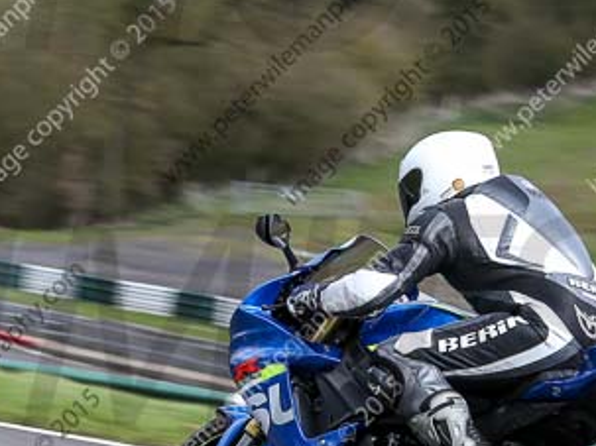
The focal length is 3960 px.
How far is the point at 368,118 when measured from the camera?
7337 centimetres

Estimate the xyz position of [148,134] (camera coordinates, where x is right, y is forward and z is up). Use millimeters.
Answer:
(-2591, 68609, 1534)

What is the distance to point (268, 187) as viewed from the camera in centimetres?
7314

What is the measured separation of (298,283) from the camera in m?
14.8

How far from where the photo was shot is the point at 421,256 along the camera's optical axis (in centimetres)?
1364

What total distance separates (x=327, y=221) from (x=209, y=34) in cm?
635

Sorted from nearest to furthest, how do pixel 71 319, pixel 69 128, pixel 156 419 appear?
pixel 156 419, pixel 71 319, pixel 69 128

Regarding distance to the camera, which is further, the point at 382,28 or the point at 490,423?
the point at 382,28

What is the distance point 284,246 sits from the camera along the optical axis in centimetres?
1452

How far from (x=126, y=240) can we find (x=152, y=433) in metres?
43.5

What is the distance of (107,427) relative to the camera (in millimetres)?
25518

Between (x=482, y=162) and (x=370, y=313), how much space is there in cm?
69

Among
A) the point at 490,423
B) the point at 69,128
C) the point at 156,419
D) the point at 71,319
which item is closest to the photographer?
the point at 490,423

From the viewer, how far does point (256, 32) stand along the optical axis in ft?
231

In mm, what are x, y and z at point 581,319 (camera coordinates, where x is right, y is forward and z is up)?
(960, 13438, -327)

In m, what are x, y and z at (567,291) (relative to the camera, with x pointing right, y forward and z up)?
(0.92, 13.56, -0.24)

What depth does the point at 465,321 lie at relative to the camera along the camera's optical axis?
1381 cm

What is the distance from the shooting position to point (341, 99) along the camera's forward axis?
73.7 meters

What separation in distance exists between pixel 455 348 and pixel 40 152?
53.2 m

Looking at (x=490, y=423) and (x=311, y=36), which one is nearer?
(x=490, y=423)

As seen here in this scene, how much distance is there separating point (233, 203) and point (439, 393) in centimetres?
6059

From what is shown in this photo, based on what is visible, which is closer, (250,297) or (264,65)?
(250,297)

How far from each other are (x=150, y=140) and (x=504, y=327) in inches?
2179
